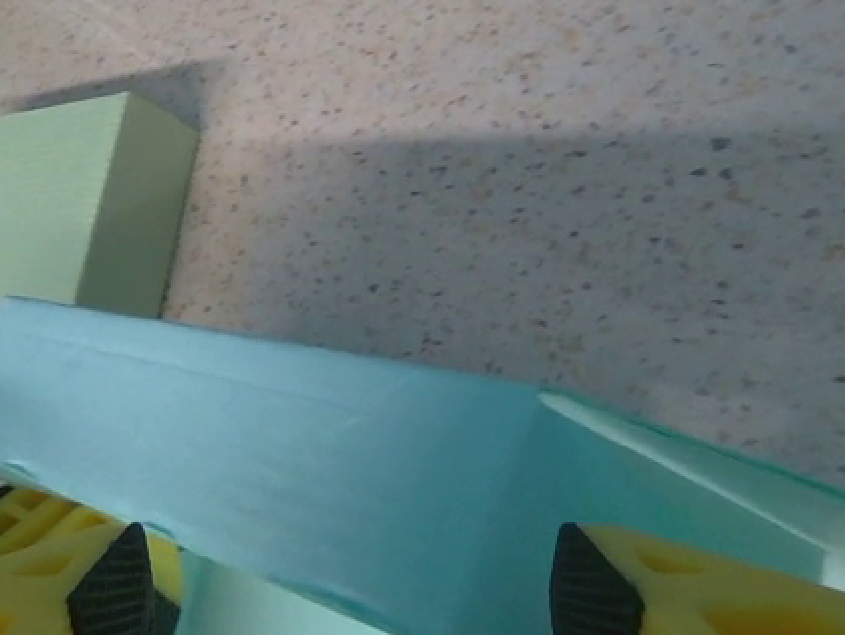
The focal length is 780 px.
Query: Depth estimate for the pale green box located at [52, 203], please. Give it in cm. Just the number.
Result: 30.4
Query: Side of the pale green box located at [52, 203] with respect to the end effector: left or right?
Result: left
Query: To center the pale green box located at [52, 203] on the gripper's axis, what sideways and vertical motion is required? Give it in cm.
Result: 11.5 left and 3.7 down
